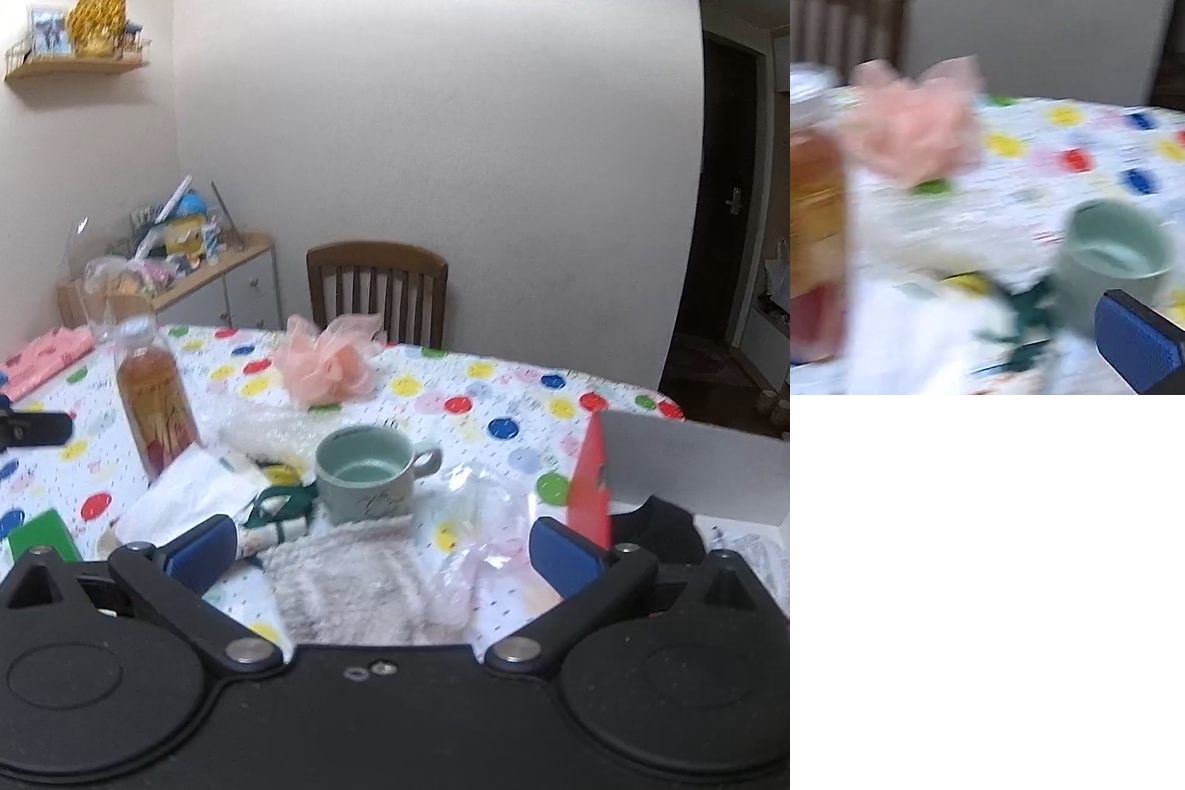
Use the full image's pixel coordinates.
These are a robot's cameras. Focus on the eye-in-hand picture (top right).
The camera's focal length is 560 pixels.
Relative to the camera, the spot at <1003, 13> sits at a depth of 132.3 cm.
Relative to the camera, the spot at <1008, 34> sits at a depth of 135.8 cm.
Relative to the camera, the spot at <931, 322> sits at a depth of 35.7 cm.
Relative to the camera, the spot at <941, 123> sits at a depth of 50.0 cm.
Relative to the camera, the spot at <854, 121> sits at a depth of 50.5 cm.
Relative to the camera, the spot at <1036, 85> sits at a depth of 146.1 cm.
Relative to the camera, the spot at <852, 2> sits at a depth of 117.8 cm.
